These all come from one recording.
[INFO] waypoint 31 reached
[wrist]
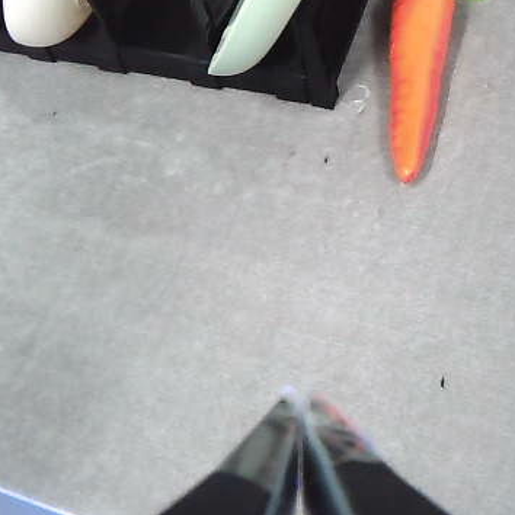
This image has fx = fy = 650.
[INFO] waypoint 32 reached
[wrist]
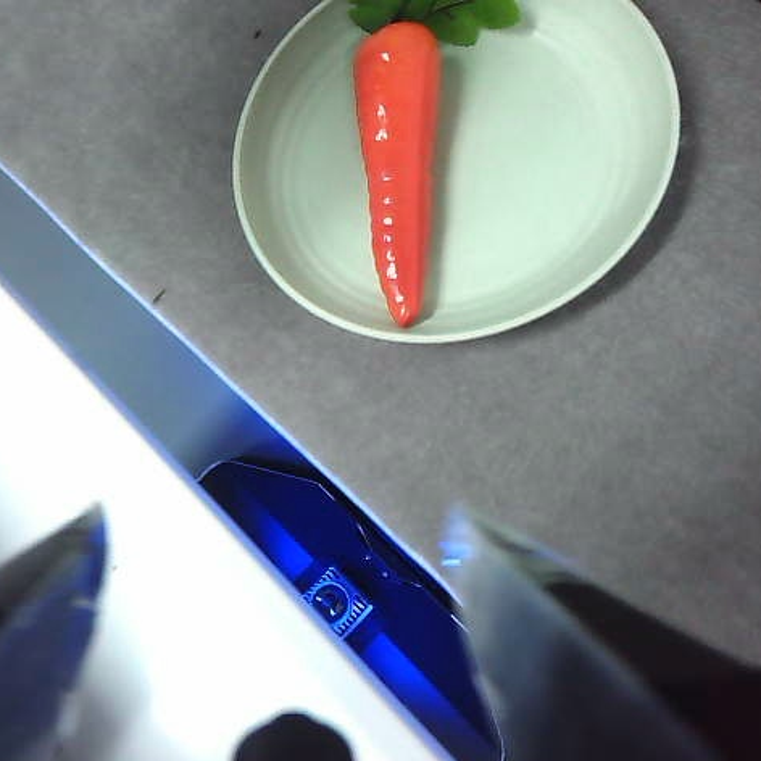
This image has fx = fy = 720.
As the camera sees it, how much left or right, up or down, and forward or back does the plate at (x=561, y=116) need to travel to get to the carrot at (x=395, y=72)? Left by 7.8 centimetres; up by 1.7 centimetres; back by 1.1 centimetres.
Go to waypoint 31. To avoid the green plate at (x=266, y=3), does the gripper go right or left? Right.
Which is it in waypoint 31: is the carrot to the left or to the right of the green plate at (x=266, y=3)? Right.
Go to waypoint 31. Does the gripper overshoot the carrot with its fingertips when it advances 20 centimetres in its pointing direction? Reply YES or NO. NO.
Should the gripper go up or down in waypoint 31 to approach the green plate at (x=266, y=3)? Up.
